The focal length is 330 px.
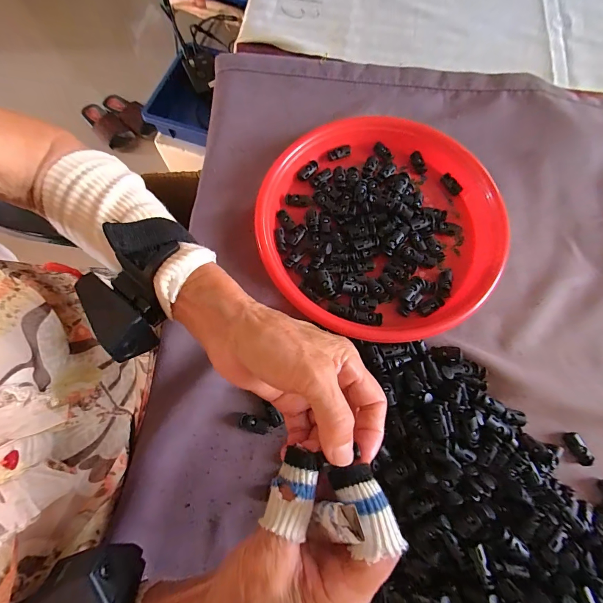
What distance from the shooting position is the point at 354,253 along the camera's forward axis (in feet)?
1.127

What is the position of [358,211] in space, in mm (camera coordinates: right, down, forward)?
(61, -97, 352)

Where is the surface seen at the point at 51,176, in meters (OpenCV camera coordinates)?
(-0.174, -0.087, 0.229)

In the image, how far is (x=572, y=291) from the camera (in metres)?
0.343

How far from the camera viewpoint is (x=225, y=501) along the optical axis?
29.0cm

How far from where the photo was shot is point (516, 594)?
0.763 feet

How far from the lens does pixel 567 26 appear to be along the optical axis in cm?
45.7

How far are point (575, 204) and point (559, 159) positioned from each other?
0.058 metres

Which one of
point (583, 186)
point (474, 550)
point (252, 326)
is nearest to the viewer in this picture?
point (252, 326)

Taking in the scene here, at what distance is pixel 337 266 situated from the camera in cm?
34.1

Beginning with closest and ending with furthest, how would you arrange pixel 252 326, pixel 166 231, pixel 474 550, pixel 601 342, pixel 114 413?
pixel 252 326
pixel 166 231
pixel 474 550
pixel 114 413
pixel 601 342

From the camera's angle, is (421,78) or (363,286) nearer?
(363,286)

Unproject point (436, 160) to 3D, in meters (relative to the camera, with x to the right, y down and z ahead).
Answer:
(0.156, -0.163, 0.378)

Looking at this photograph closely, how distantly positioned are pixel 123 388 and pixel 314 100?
0.403 metres

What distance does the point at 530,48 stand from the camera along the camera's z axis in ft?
1.455

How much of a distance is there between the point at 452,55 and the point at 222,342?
50.5cm

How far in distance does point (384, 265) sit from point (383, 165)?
0.418 ft

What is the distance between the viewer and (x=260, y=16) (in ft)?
1.508

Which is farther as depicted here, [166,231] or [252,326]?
[166,231]

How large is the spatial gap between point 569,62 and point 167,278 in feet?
1.945

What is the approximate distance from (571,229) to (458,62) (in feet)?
0.892

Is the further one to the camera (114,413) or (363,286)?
(363,286)

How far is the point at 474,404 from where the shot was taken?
294mm
